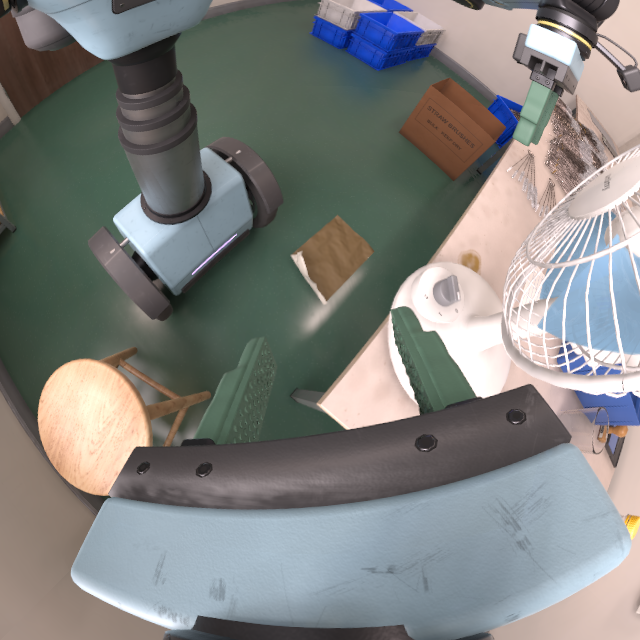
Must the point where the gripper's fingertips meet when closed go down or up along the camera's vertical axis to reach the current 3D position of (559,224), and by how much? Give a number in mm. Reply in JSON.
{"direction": "up", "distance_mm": 79}

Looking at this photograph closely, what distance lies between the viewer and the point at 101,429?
1.502 ft

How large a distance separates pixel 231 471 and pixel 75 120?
6.454 ft

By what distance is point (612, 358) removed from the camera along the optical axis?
0.165 metres

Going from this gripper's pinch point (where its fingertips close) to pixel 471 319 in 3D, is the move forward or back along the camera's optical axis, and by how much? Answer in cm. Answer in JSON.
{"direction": "forward", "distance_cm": 17.0}

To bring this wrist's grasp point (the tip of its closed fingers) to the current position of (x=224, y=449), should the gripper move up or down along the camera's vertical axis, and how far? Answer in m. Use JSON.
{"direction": "down", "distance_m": 0.022}

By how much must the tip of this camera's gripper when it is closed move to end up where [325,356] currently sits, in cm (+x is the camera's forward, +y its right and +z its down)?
(91.1, 1.4, 12.1)

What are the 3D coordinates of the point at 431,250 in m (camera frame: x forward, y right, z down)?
(1.285, 0.514, -0.320)

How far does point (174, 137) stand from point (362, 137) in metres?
1.208

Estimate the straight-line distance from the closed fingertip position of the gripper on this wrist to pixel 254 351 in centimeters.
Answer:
3.9

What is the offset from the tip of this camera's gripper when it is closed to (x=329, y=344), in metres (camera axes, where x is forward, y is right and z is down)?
(0.924, 0.029, 0.079)

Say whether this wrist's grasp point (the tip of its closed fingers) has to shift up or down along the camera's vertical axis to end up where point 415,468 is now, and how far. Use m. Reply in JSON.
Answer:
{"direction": "down", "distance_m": 0.018}

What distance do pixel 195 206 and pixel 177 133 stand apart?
24.6 cm

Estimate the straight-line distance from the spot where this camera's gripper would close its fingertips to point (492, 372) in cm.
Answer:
29.7

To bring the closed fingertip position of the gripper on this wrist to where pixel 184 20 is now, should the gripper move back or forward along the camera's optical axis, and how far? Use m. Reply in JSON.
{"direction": "forward", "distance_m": 0.069}

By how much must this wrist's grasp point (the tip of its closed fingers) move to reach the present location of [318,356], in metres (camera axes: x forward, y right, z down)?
(0.905, -0.011, 0.120)

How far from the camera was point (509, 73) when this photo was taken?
1564 mm

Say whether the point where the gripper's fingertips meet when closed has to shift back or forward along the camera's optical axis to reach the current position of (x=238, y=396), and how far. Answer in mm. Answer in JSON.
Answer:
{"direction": "back", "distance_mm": 44}

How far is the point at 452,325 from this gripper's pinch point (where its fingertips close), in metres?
0.232

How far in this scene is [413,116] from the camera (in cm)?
128.0
